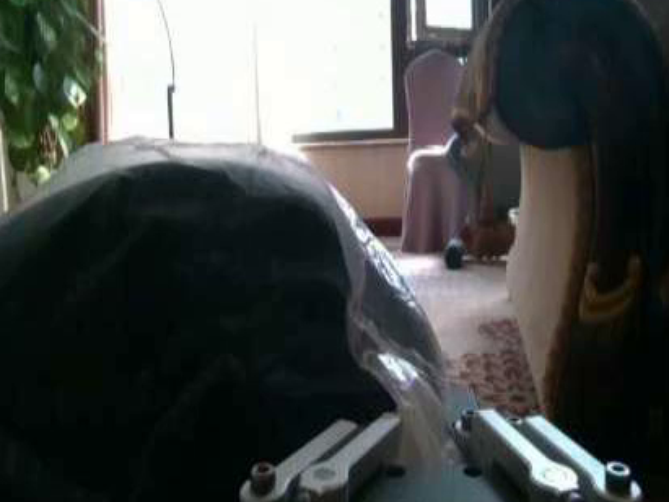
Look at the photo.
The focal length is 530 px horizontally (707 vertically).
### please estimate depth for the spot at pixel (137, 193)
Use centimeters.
22.9 centimeters, roughly.

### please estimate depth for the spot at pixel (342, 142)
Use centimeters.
348.6 centimeters, roughly.

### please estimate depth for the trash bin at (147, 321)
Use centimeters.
22.5 centimeters, roughly.

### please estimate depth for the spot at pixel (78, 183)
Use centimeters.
23.0 centimeters, roughly.

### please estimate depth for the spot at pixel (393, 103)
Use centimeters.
353.3 centimeters, roughly.

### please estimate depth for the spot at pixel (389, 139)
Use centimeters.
340.4 centimeters, roughly.

